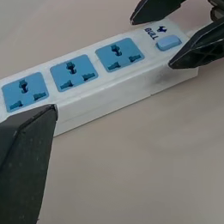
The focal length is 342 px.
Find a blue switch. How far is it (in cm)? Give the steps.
Position in the image: (167, 41)
Edge pixels: (157, 47), (178, 38)
Size in the image = √((178 - 157)² + (47 - 38)²) = 23 px
Physical size ≈ 2.0 cm
Distance from the camera = focal length × physical size / size in the image = 342 × 2.0 / 23 = 29.7 cm
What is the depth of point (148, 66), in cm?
28.0
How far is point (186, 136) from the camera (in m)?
0.267
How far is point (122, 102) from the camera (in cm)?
29.1
